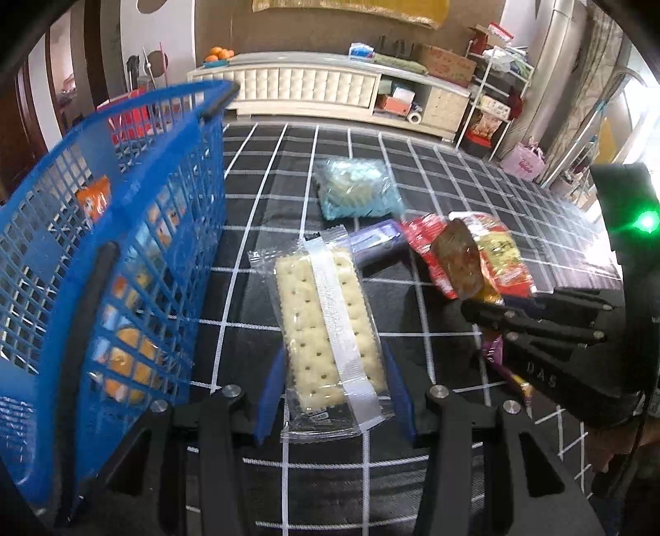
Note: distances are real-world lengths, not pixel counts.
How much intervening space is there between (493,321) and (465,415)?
97 mm

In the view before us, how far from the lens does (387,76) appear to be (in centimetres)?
111.2

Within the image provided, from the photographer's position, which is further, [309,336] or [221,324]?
[221,324]

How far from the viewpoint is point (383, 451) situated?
5.25 inches

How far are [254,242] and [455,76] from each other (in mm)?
1683

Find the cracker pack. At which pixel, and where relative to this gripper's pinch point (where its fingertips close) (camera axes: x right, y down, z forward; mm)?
(330, 326), offset (-1, -12, -14)

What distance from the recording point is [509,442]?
0.157ft

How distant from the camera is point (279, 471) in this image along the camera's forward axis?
11.9 cm

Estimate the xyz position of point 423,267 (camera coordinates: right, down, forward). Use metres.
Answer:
(0.082, -0.009, 0.222)

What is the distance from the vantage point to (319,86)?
44.95 inches

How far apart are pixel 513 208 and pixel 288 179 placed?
34.0 cm

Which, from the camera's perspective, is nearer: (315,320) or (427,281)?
(315,320)

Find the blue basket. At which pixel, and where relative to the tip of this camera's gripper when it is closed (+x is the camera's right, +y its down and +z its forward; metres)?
(136, 231), offset (-0.063, -0.049, -0.068)

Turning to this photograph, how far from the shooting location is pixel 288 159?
29.4 centimetres

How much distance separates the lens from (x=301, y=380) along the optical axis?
0.105 m

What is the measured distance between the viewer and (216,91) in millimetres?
114

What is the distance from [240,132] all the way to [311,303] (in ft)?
1.137

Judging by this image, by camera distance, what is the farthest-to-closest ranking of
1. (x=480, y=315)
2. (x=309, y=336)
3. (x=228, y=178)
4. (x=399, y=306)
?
(x=228, y=178)
(x=399, y=306)
(x=480, y=315)
(x=309, y=336)

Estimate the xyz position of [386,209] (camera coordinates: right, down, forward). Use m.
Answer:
(0.052, -0.067, 0.243)
